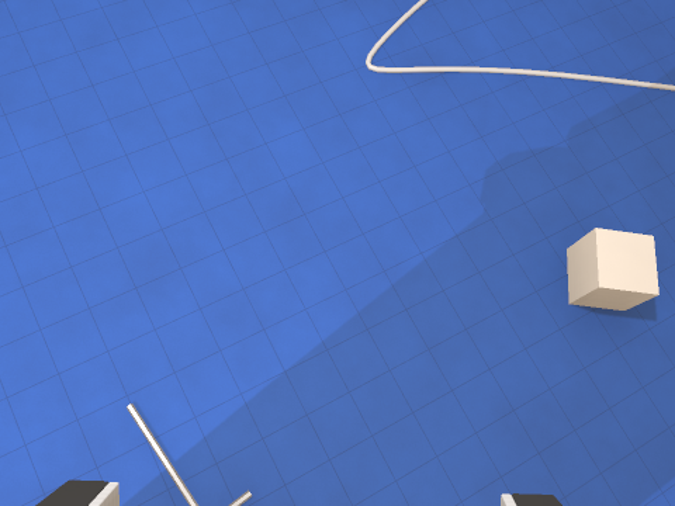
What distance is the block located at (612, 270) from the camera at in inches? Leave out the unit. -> 14.4
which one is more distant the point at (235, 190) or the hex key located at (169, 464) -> point at (235, 190)
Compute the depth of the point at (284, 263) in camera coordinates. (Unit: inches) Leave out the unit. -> 15.0
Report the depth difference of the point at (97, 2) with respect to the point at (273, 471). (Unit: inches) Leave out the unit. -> 3.3
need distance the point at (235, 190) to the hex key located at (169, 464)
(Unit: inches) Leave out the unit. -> 6.4
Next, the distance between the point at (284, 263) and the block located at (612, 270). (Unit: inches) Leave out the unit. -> 7.5
